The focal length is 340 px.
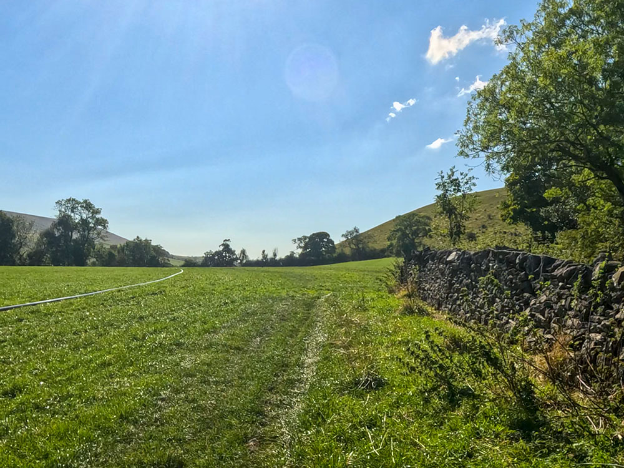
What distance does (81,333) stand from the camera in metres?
10.4

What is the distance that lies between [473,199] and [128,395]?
33.7 metres

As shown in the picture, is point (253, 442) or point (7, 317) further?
point (7, 317)

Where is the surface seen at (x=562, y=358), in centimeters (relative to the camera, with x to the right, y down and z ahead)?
(429, 213, 588)

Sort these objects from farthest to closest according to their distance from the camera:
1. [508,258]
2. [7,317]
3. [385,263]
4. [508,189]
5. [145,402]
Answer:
[385,263] > [508,189] > [7,317] > [508,258] > [145,402]

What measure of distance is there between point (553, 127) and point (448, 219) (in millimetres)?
20707

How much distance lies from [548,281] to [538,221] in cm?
3073

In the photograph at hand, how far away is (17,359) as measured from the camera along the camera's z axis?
26.2 feet

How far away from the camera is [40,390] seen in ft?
20.3

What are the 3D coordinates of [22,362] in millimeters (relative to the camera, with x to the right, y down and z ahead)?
(-6586, 2920, 7816)

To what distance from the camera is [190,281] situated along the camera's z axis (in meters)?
25.5

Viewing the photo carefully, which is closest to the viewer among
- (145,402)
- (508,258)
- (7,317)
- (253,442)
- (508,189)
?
(253,442)

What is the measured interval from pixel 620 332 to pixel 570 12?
20.0 metres

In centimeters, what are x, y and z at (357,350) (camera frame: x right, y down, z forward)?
(110, 282, 833)

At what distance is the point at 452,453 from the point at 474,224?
3300 inches

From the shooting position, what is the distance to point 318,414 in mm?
5406

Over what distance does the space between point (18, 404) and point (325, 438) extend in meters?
5.15

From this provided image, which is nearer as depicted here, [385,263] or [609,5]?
[609,5]

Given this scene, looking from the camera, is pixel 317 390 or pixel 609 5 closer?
pixel 317 390

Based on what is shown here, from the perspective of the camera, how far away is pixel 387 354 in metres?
7.86

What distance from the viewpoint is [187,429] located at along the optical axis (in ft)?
16.2

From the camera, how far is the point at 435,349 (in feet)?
24.4

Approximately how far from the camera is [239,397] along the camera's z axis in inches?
237
